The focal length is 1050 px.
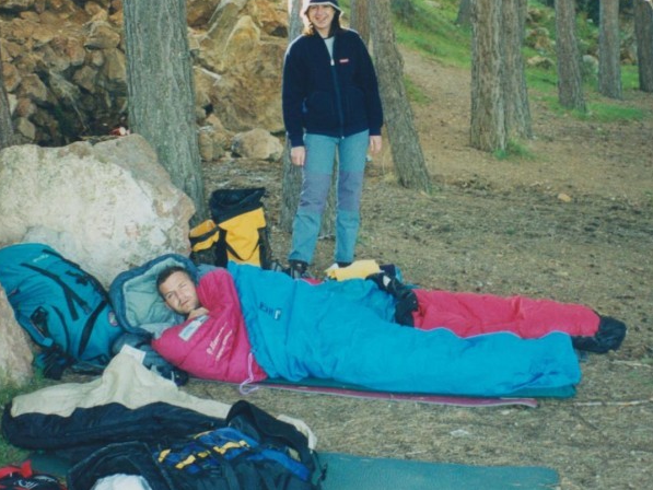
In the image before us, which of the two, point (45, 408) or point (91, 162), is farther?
point (91, 162)

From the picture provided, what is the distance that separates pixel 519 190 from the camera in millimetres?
11458

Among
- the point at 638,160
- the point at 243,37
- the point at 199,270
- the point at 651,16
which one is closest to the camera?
the point at 199,270

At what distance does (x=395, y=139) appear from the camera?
10.5 metres

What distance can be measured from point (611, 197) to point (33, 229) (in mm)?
7491

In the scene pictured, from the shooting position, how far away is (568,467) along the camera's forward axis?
4343mm

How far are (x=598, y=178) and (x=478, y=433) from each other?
8763 millimetres

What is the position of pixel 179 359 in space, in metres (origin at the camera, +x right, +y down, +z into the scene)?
(-0.73, 0.56, 5.25)

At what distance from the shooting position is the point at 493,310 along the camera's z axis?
5822mm

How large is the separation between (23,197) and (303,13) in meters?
2.01

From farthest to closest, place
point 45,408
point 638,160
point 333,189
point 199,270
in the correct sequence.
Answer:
1. point 638,160
2. point 333,189
3. point 199,270
4. point 45,408

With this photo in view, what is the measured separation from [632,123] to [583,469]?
599 inches

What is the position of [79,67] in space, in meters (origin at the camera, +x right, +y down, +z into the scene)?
(-2.74, -1.97, 11.62)

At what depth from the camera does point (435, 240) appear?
8560 mm

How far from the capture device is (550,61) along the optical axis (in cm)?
2589

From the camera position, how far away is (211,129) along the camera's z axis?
11.4 meters

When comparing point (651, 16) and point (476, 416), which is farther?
point (651, 16)

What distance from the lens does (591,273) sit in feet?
25.4

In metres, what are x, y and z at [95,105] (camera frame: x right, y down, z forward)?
(-2.52, -1.52, 11.46)

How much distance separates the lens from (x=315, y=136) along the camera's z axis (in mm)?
6529

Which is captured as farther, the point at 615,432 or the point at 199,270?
the point at 199,270

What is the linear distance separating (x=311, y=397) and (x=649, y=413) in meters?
1.61

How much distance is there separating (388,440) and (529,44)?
2558cm
